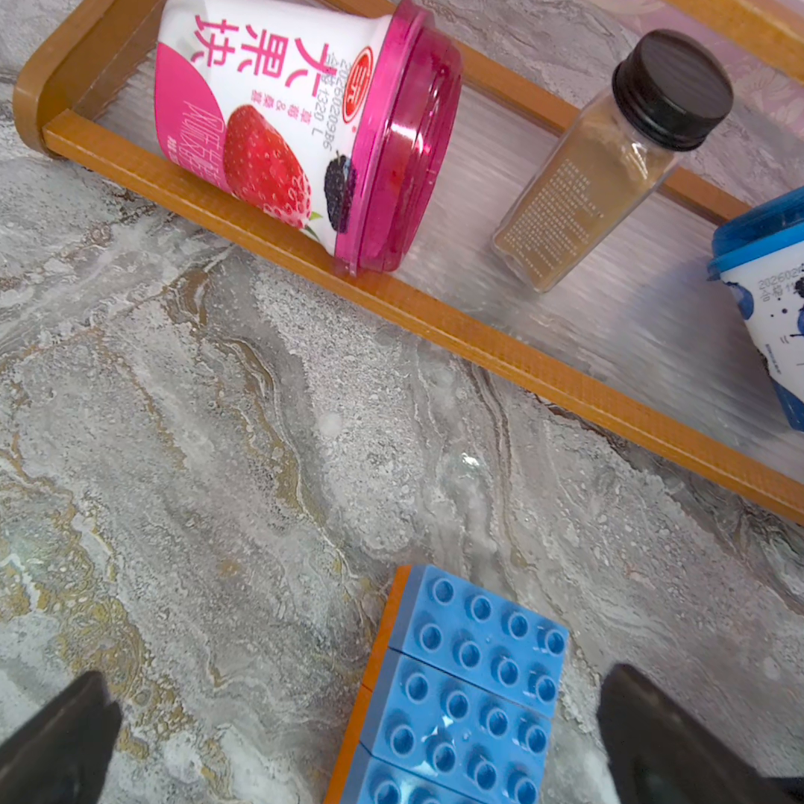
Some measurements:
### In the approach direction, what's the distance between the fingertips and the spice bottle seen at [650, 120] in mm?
148

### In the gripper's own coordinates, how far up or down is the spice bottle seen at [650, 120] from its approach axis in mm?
up 93

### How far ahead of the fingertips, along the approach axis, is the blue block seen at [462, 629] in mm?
71

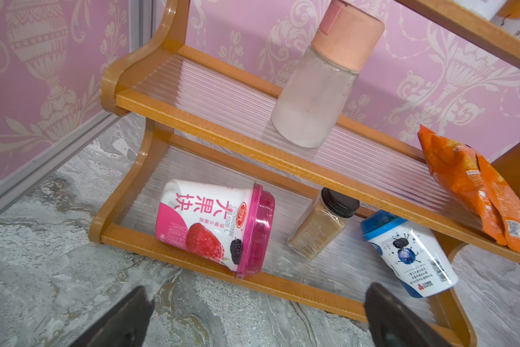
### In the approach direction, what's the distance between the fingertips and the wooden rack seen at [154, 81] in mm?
165

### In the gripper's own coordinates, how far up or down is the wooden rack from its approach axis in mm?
up 61

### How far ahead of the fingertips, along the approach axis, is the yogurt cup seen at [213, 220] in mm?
113

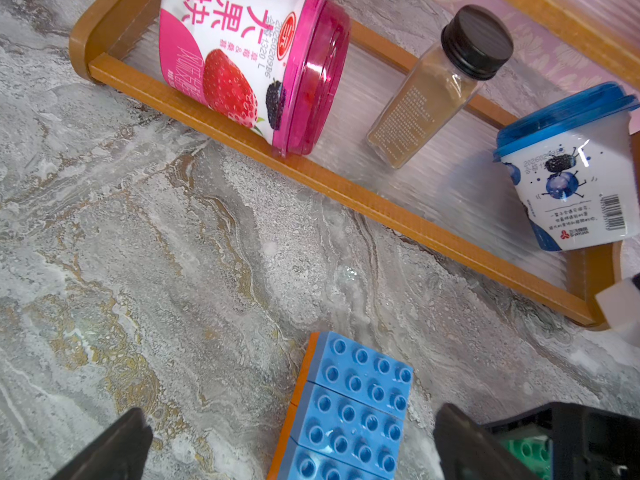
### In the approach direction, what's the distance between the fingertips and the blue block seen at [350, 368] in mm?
73

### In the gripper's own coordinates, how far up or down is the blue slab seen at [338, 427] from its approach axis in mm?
down 79

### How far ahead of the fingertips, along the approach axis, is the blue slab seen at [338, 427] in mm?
51

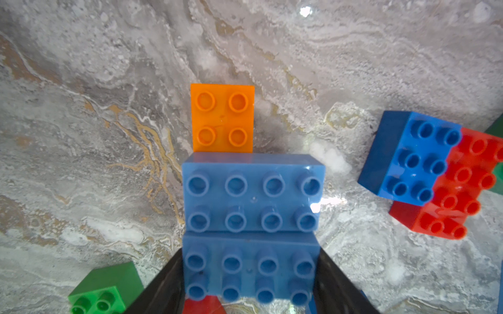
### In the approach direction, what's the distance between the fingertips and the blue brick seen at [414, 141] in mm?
28

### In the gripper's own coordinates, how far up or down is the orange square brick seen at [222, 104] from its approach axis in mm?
up 69

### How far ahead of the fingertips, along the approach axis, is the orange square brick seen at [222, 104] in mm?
26

